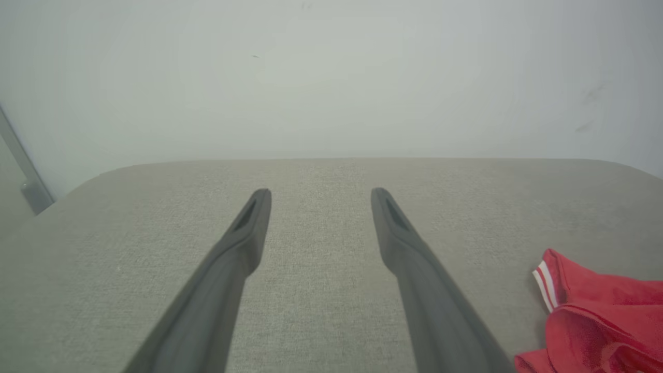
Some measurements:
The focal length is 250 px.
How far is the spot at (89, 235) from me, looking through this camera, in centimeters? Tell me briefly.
The distance from the camera to the spot at (89, 235) is 28.0 centimeters.
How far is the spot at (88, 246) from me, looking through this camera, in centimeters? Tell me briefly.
The distance from the camera to the spot at (88, 246) is 26.5 centimeters.
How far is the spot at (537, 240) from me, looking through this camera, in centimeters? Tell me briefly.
The distance from the camera to the spot at (537, 240) is 27.7 centimeters.
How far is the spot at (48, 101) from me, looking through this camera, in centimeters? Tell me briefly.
The distance from the camera to the spot at (48, 101) is 55.8 centimeters.
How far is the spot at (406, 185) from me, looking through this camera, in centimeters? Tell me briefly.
The distance from the camera to the spot at (406, 185) is 37.8 centimeters.
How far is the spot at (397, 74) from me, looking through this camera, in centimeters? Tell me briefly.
The distance from the camera to the spot at (397, 74) is 56.3 centimeters.
